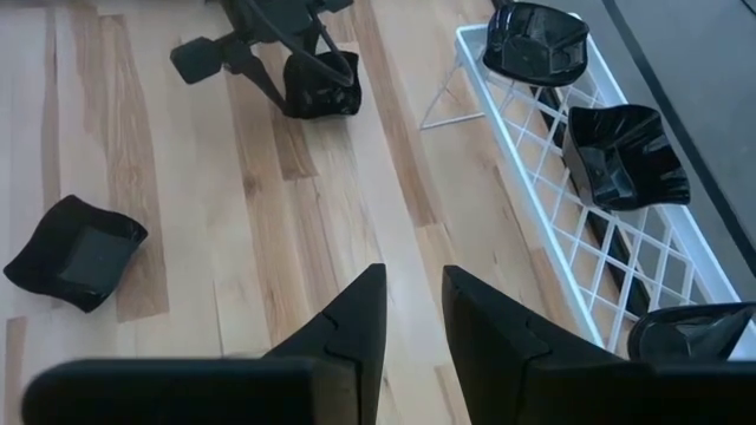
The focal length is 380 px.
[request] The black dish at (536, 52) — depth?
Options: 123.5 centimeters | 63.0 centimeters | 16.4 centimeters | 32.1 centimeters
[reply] 32.1 centimeters
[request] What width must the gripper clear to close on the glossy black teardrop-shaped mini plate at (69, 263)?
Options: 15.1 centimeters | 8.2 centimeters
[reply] 8.2 centimeters
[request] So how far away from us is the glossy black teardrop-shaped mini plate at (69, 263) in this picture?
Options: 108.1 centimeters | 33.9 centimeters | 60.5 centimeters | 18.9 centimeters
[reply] 33.9 centimeters
